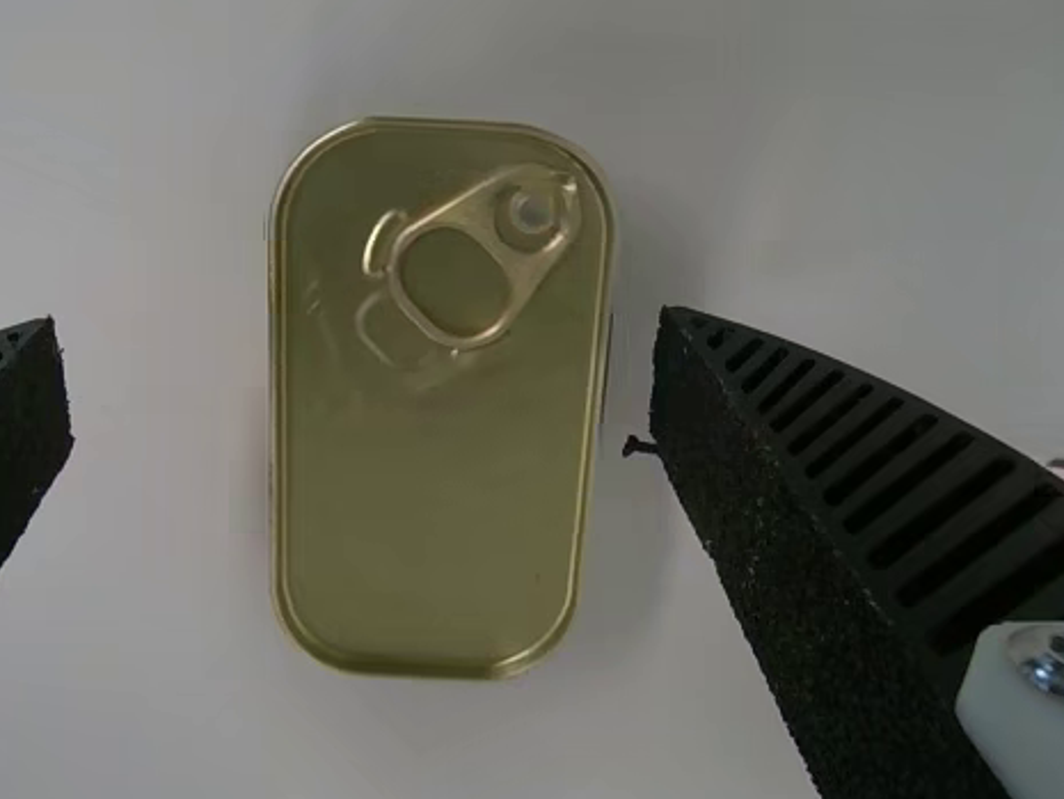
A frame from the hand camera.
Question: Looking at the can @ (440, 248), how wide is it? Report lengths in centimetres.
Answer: 5.8 centimetres.

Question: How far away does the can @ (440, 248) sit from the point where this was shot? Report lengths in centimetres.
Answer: 15.2 centimetres.

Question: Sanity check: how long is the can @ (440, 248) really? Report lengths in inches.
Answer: 4.1 inches.

